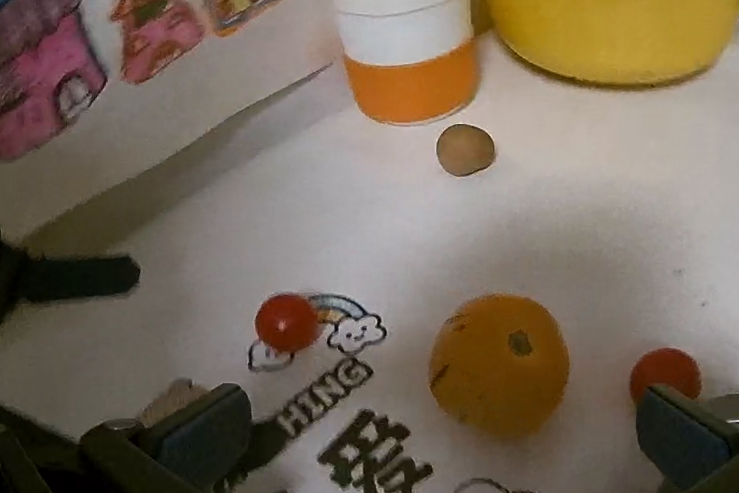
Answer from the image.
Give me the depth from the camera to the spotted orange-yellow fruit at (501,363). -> 181 millimeters.
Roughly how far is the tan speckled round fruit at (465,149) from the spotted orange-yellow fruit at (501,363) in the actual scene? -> 148 millimeters.
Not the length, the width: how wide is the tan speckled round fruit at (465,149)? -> 30 millimeters.
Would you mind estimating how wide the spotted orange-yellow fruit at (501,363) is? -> 44 millimeters.
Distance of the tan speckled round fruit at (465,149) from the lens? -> 303 millimeters.
